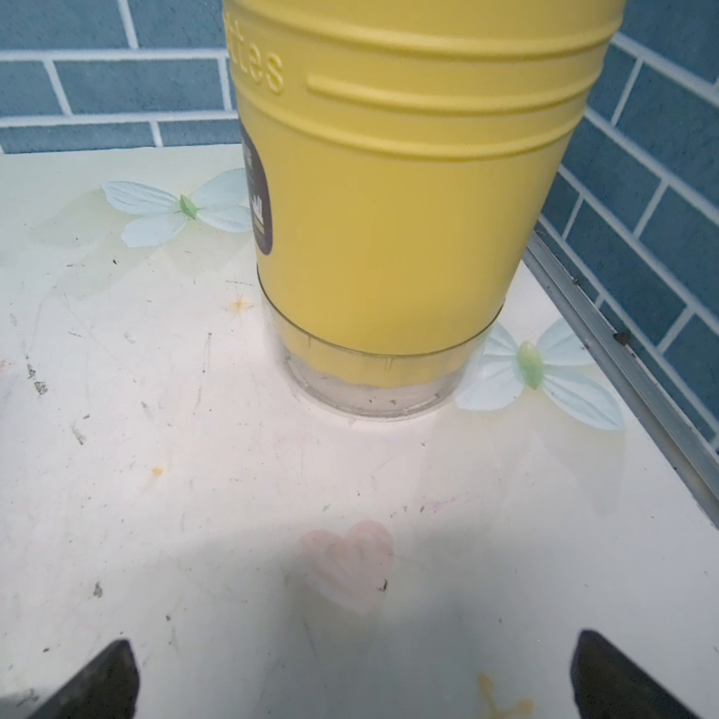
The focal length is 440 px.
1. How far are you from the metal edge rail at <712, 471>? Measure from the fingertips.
around 9.2 inches
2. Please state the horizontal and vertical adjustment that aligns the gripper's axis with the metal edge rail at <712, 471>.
7.5 inches to the right / 1.7 inches down
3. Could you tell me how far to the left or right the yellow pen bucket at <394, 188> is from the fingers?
0.5 inches to the right
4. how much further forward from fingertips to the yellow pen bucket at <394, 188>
around 2.5 inches
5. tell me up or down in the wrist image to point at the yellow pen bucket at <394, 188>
up
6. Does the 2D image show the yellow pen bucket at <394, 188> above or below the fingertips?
above
